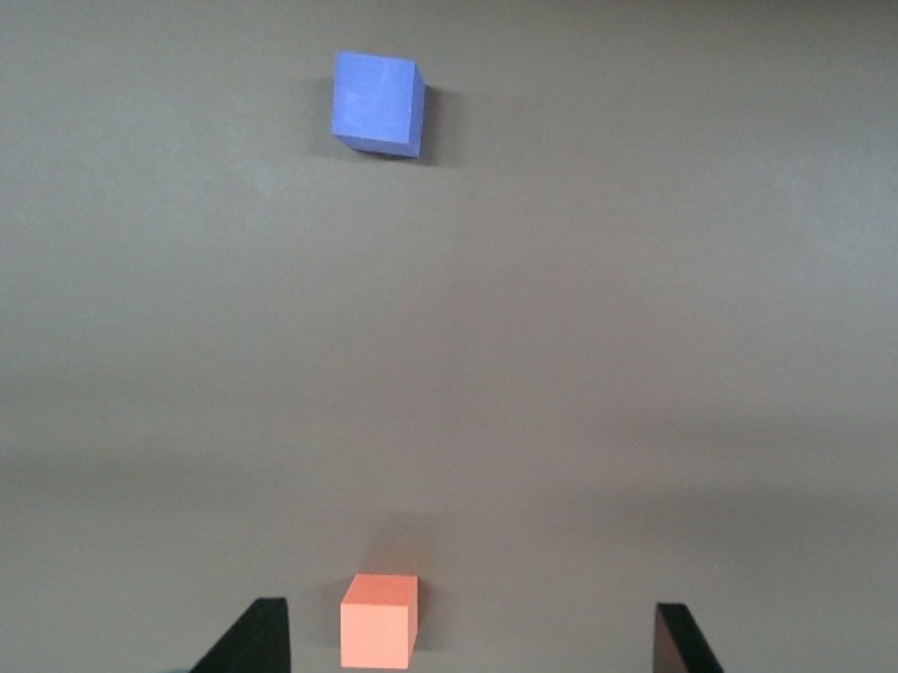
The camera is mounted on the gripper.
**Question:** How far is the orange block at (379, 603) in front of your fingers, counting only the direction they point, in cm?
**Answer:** 38.2 centimeters along the approach axis.

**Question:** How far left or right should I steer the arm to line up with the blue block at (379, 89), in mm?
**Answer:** From here, 91 millimeters to the left.

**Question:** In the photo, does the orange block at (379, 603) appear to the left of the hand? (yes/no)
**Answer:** Yes

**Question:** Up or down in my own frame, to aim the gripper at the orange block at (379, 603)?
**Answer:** Go down.

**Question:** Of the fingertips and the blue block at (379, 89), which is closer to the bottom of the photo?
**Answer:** The fingertips are nearer the bottom of the photo than the blue block at (379, 89).

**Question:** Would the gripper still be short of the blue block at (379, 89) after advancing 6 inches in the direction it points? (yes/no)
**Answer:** Yes

